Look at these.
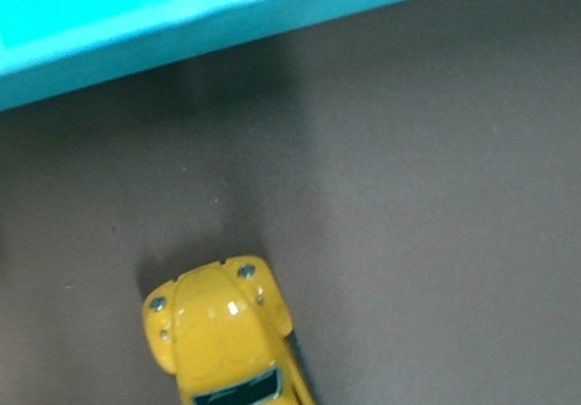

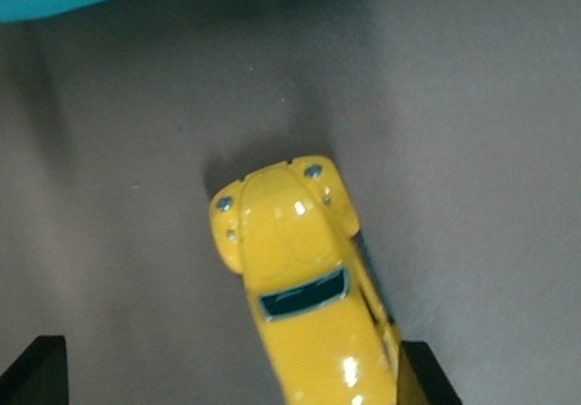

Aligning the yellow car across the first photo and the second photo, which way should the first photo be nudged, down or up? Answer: up
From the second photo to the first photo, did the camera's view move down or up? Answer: up
